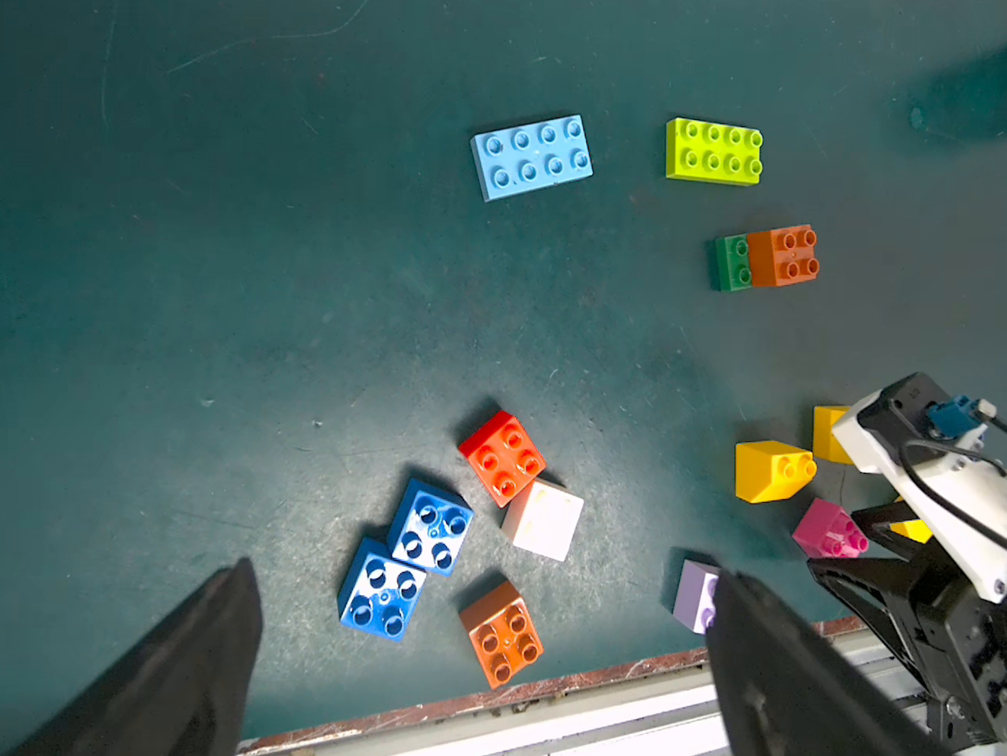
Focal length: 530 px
> Please work out how wide the orange brick at (496,620) is.
Somewhere near 3.1cm.
> How much distance separates the camera from the light-blue brick at (532,156)?
The camera is 27.7cm from the light-blue brick at (532,156).
> What's the range from the camera to the orange brick at (496,620)?
Somewhere near 26.7cm.
